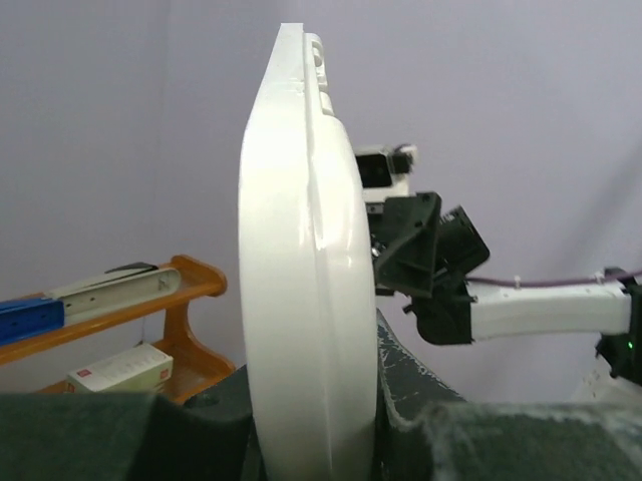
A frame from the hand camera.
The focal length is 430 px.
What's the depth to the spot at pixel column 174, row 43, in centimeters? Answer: around 83.4 cm
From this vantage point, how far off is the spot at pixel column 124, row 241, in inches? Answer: around 32.4 in
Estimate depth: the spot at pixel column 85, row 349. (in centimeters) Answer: around 83.0 cm
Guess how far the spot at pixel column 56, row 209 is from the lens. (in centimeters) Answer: around 66.0 cm
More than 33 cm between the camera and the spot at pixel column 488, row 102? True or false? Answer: true
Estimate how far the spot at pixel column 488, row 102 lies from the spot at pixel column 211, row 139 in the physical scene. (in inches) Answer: around 21.0 in
